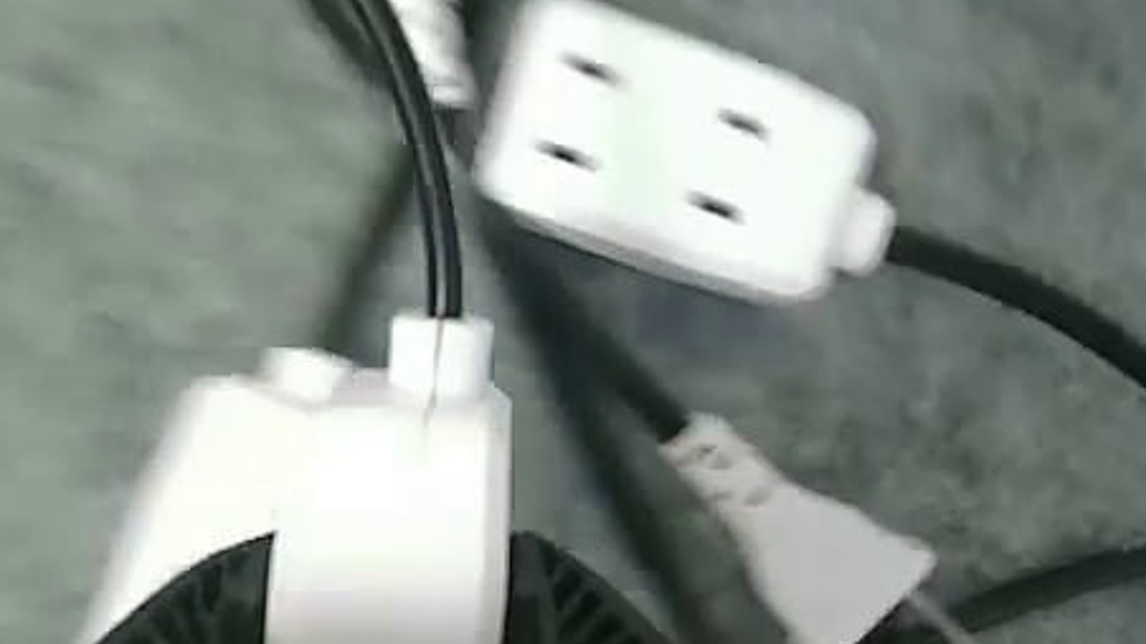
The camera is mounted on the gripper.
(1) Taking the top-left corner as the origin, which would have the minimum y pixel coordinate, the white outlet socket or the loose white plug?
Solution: the white outlet socket
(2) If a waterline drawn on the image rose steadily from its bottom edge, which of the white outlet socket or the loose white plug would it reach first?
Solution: the loose white plug
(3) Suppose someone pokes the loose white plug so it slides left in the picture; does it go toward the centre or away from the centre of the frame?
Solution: toward the centre
